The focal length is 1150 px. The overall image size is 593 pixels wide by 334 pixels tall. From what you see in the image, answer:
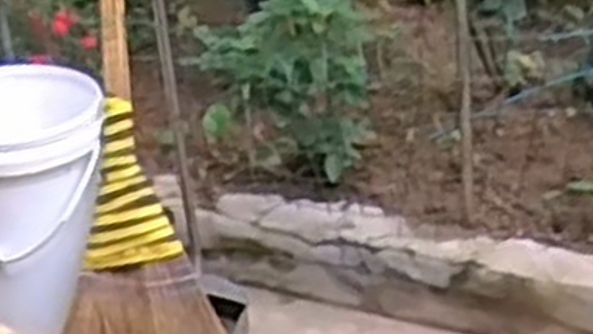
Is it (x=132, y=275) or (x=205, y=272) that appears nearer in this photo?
(x=132, y=275)

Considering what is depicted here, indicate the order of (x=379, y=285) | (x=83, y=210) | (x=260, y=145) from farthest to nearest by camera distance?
(x=260, y=145) → (x=379, y=285) → (x=83, y=210)

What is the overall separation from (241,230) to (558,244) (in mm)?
529

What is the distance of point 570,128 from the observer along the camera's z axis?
7.439 feet

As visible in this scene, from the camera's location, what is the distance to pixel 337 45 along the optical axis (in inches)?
74.79

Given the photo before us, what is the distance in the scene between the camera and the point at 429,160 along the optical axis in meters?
2.212

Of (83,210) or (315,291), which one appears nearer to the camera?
(83,210)

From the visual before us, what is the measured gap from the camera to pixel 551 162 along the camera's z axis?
2185 mm

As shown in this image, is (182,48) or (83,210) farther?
(182,48)

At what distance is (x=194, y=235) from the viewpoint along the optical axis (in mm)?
1982

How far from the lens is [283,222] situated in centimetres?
195.0

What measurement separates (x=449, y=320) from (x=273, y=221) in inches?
13.23

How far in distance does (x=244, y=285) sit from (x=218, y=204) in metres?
0.148

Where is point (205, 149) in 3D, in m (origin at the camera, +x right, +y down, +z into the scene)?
(-0.175, -0.033, 2.221)

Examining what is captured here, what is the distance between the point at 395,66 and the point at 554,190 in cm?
63.9

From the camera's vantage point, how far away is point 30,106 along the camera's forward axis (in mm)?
1984

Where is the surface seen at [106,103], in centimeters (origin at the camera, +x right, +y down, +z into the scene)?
(-29.1, -9.8, 175.9)

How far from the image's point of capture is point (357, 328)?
1.927 meters

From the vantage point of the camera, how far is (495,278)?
1833 millimetres

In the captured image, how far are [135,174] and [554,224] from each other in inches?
28.59

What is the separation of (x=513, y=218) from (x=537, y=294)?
0.228 m

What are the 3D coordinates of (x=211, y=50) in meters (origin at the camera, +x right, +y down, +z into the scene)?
(-0.146, -0.200, 1.990)

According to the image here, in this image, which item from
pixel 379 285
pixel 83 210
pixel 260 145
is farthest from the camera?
pixel 260 145
